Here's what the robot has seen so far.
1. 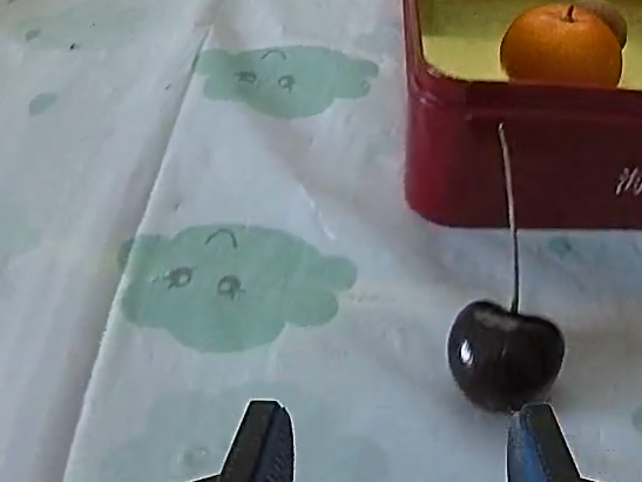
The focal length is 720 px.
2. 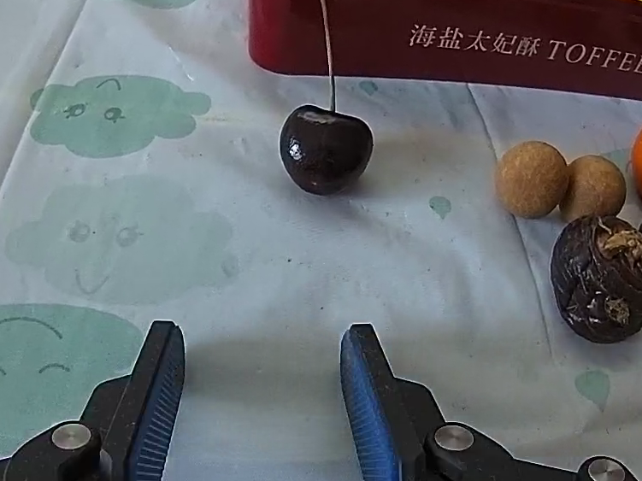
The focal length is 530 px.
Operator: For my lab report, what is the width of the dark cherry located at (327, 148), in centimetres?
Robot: 2.7 cm
